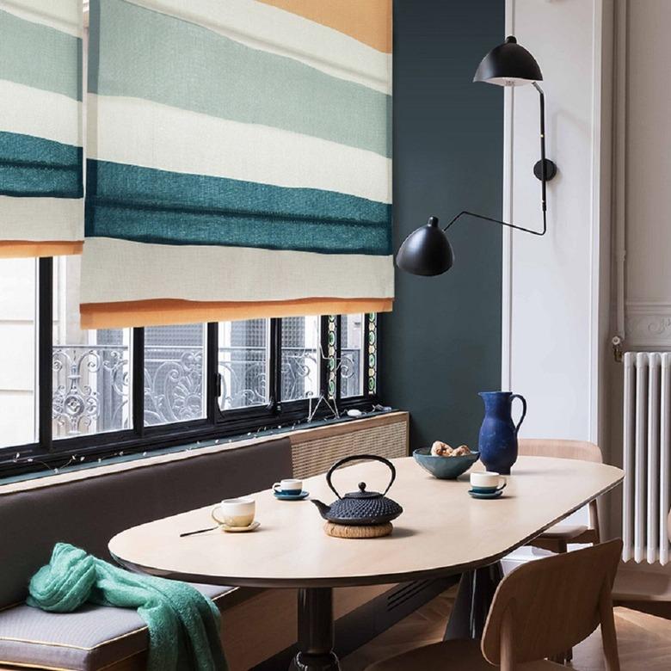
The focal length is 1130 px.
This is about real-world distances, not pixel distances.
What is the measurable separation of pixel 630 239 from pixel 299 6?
1942 mm

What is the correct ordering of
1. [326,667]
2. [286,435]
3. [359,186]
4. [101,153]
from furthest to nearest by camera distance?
[359,186] → [286,435] → [101,153] → [326,667]

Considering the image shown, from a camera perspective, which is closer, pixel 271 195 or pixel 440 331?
pixel 271 195

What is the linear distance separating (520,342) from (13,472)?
2.76 meters

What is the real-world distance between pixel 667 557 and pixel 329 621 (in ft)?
9.78

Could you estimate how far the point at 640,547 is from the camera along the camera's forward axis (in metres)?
5.35

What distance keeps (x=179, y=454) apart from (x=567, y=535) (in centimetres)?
161

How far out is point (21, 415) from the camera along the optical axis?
149 inches

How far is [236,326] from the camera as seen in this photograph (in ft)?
16.6

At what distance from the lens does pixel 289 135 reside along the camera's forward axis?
16.5 ft

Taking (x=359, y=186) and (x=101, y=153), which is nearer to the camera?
(x=101, y=153)

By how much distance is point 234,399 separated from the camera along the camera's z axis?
5.00m

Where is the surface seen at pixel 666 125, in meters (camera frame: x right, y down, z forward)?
(1.59, -1.01, 5.45)

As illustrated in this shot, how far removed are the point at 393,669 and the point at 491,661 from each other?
0.41 metres

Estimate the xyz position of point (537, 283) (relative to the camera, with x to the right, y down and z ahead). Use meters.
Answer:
(0.98, -0.25, 5.52)

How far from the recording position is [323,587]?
2.63 meters

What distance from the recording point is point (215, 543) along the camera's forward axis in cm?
278

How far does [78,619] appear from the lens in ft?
10.1

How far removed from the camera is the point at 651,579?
425 centimetres

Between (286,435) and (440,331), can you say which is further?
(440,331)

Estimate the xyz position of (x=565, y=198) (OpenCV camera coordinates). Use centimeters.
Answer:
(111, -66, 544)

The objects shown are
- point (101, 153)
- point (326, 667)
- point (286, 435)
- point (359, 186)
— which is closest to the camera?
point (326, 667)

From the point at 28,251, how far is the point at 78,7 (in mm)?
831
